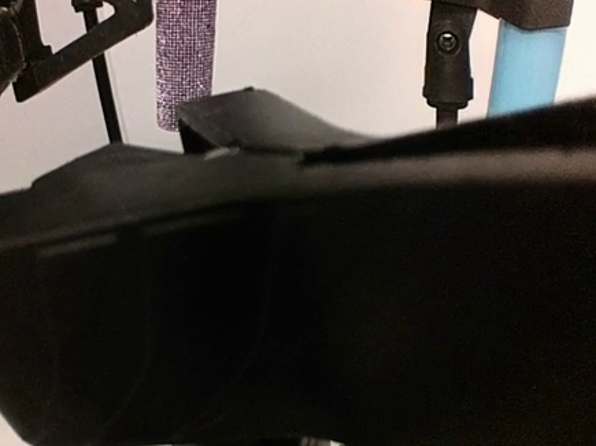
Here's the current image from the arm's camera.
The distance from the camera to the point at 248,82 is 71.3cm.
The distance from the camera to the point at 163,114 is 29.6cm.
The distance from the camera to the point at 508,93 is 20.1cm.
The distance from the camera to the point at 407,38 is 60.0cm.
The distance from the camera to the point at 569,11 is 17.0cm.
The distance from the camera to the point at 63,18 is 66.1cm.
